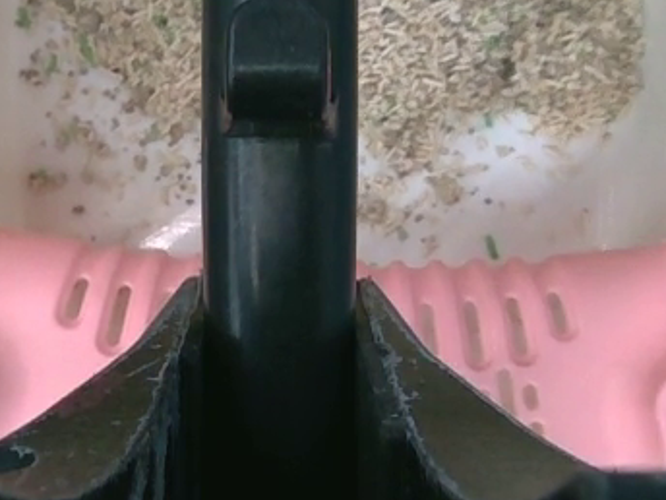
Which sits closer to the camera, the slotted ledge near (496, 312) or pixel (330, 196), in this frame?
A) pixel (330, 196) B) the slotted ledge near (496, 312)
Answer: A
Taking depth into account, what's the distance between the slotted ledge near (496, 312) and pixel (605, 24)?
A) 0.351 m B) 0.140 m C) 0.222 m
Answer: B
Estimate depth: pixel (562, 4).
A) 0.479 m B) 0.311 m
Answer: B
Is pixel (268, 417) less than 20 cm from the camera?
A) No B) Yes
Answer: B
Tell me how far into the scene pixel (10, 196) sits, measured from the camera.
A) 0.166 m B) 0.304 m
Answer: B
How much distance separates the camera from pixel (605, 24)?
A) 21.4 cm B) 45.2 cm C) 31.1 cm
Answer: C
